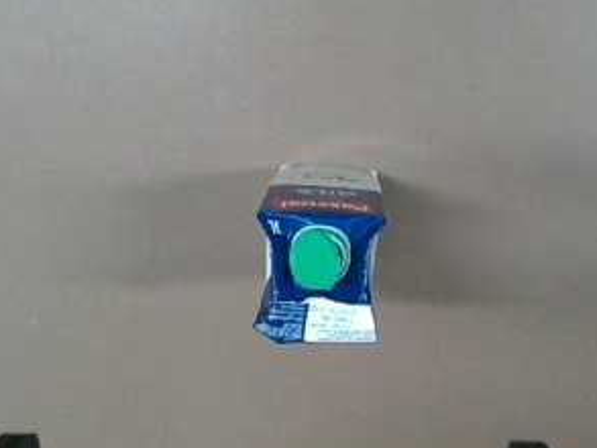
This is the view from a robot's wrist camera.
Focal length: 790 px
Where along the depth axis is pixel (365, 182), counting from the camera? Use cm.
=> approximately 55 centimetres
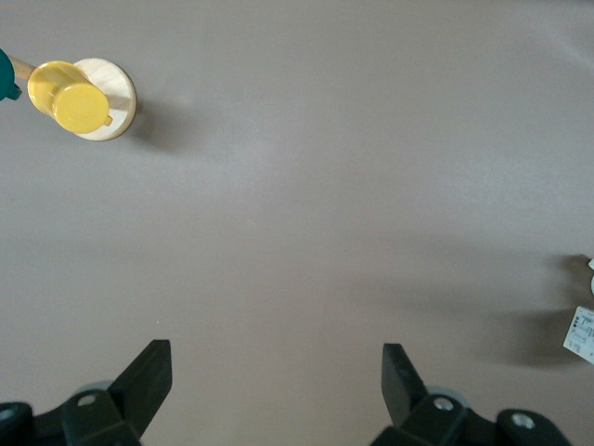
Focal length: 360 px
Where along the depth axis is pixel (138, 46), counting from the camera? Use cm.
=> approximately 58 centimetres
